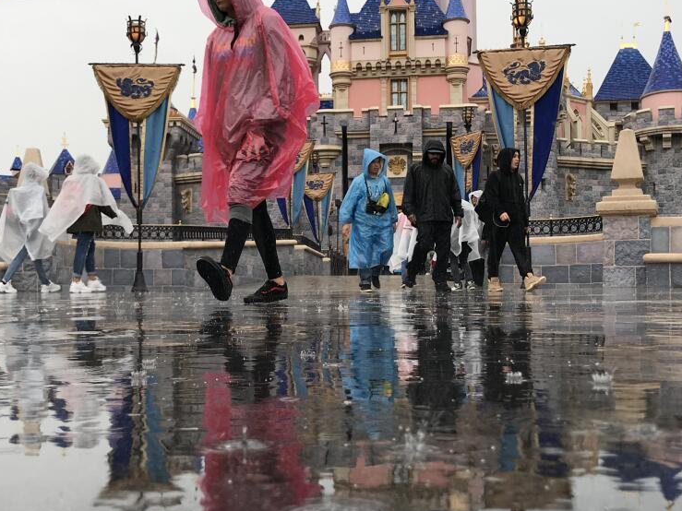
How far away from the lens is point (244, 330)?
3.48 meters

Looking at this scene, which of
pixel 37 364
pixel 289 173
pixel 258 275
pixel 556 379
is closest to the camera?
pixel 556 379

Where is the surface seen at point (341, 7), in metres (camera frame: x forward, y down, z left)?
(45.77, -12.40, -0.04)

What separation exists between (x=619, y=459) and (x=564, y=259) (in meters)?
15.7

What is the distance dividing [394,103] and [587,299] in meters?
38.2

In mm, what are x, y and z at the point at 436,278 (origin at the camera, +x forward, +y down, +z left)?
(8973, 223, -935)

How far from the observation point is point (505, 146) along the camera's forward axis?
522 inches

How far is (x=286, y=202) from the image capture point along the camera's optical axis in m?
29.4

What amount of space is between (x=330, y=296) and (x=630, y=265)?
18.4 ft

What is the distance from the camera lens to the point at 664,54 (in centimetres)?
3817

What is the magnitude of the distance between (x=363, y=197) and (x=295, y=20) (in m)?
39.7

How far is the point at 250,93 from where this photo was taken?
5.52m

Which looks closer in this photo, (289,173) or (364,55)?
(289,173)

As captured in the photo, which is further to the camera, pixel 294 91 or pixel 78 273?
pixel 78 273

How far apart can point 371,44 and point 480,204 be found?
35.5 meters

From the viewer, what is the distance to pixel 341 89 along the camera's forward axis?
144ft

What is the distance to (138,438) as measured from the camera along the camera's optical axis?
1256 mm

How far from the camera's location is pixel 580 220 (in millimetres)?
16596

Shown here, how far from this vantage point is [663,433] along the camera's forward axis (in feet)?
4.11

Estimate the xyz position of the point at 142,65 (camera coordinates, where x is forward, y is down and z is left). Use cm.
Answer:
(1279, -266, 279)

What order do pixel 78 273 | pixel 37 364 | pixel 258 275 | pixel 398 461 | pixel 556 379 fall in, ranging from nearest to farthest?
1. pixel 398 461
2. pixel 556 379
3. pixel 37 364
4. pixel 78 273
5. pixel 258 275

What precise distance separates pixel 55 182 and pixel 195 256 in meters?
35.5

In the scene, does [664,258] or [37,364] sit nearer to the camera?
[37,364]
